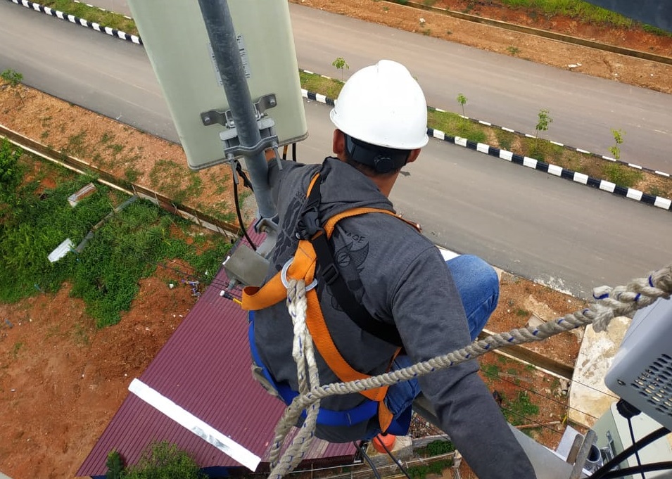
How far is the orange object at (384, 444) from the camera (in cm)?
598.0
